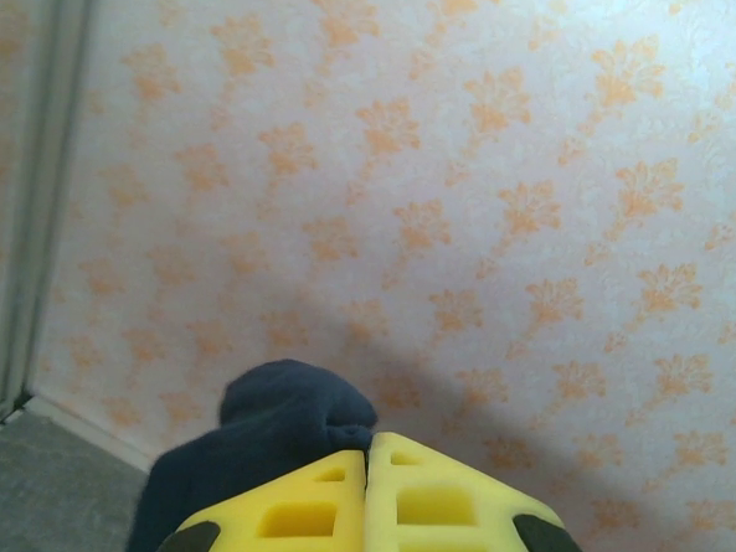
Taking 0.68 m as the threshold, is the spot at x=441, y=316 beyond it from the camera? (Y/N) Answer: N.
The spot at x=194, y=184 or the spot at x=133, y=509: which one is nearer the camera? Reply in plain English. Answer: Comparing the spot at x=194, y=184 with the spot at x=133, y=509, the nearer to the camera is the spot at x=194, y=184.
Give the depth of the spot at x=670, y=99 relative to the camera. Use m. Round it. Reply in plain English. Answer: The estimated depth of the spot at x=670, y=99 from the camera is 0.37 m.
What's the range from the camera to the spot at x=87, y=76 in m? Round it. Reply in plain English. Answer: As far as I can tell, the spot at x=87, y=76 is 0.46 m from the camera.
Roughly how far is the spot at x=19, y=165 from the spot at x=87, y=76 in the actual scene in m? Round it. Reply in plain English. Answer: The Euclidean distance from the spot at x=19, y=165 to the spot at x=87, y=76 measures 0.11 m.
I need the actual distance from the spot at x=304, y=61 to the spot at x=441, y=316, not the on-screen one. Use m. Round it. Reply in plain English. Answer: The segment joining the spot at x=304, y=61 and the spot at x=441, y=316 has a length of 0.27 m.
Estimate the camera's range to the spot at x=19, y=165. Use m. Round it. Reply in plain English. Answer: Relative to the camera, the spot at x=19, y=165 sits at a depth of 0.47 m.
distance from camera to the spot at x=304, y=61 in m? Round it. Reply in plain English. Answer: The scene depth at the spot at x=304, y=61 is 0.41 m.
